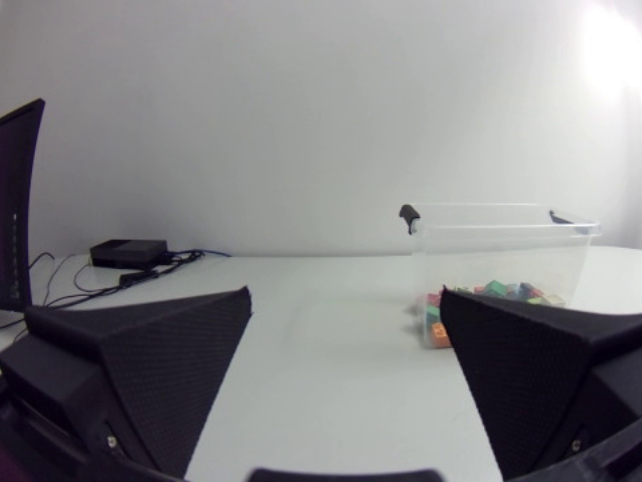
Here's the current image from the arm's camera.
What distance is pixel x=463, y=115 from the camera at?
692 millimeters
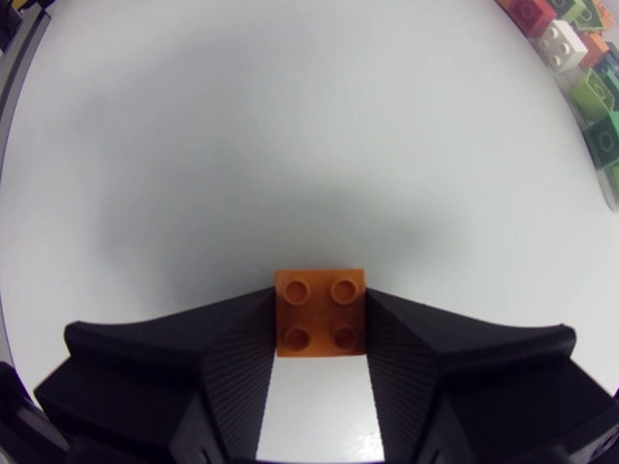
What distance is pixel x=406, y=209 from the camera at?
124 millimeters
